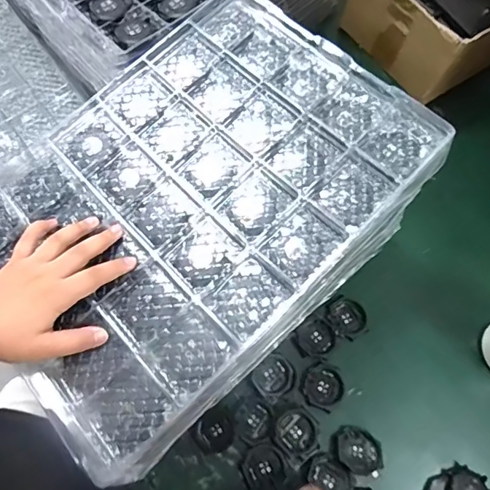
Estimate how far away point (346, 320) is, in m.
0.607
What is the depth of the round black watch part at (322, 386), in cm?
57.9
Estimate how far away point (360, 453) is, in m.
0.543
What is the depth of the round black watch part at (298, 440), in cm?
55.3
